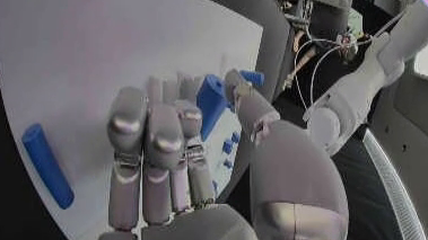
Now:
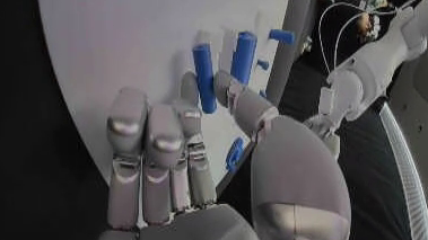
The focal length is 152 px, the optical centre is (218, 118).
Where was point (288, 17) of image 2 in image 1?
[261, 58]
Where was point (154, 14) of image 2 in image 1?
[105, 61]
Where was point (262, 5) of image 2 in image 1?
[230, 48]
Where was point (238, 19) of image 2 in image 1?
[202, 64]
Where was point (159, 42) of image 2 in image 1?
[111, 89]
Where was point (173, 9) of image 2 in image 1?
[125, 56]
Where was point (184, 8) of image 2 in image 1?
[138, 55]
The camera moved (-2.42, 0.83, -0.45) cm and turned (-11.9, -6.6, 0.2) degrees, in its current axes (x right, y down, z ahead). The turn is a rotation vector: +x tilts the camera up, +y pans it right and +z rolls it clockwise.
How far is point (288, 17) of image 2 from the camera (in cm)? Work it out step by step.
Same point in image 1: (261, 58)
Lens distortion: too large to triangulate
Estimated depth ≈ 33.3 cm
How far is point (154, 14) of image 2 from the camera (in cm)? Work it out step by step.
Same point in image 1: (105, 61)
Lens distortion: too large to triangulate
Estimated depth ≈ 8.9 cm
